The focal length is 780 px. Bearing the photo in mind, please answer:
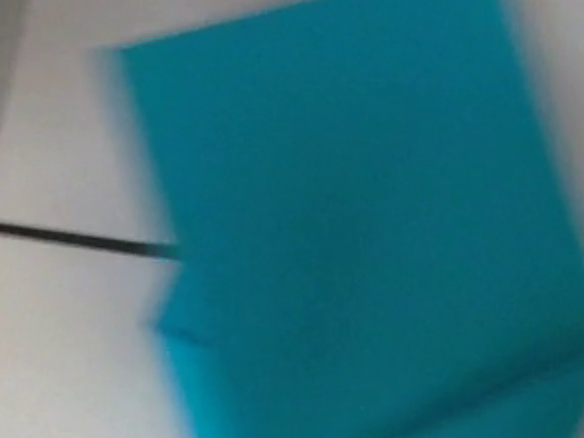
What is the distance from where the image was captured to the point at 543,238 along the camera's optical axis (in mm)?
196

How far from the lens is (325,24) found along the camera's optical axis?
7.44 inches

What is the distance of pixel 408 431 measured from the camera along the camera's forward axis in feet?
0.578

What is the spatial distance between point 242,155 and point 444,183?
4.9 cm

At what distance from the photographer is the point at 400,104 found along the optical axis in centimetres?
19.2

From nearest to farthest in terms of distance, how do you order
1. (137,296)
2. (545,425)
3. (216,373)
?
(216,373)
(545,425)
(137,296)

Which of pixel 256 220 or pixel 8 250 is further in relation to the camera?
pixel 8 250

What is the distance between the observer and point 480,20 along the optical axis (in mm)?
205

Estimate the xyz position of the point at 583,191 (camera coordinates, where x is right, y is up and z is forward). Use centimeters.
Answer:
(6.9, 0.7, 20.2)

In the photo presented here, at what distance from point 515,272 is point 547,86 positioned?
0.050 meters

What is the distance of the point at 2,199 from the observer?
0.729 feet

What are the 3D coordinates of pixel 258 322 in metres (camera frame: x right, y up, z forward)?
(-0.008, -0.022, 0.170)

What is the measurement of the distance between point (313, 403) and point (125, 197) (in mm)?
84

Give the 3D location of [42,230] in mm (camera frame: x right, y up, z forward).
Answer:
(-72, -3, 219)

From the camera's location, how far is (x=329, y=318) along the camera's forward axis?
0.175 metres

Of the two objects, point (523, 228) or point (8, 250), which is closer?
point (523, 228)

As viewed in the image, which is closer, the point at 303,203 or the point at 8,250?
the point at 303,203

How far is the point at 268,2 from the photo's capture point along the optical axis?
22.4 cm

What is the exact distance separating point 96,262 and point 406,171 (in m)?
0.088

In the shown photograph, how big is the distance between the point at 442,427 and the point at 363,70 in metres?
0.083

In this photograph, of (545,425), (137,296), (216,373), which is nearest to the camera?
(216,373)

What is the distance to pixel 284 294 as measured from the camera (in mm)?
173

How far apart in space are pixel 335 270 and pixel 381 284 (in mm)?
11
